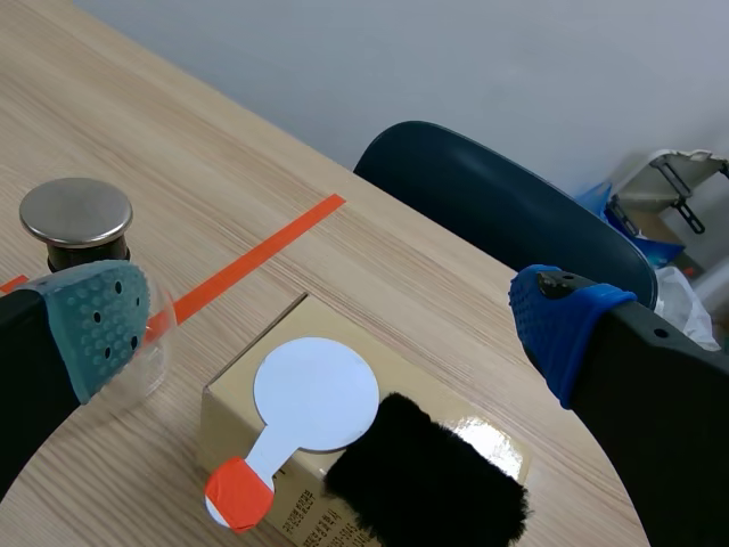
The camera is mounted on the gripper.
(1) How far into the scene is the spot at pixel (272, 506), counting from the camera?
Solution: 10.7 inches
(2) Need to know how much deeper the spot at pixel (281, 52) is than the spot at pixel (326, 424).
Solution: 30.8 inches
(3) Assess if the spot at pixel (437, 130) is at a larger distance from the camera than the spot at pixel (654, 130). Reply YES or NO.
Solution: NO
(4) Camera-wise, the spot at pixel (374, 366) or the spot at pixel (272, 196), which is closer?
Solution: The spot at pixel (374, 366)
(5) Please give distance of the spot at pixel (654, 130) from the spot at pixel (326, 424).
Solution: 83.1 inches
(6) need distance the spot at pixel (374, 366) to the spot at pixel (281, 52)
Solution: 37.7 inches
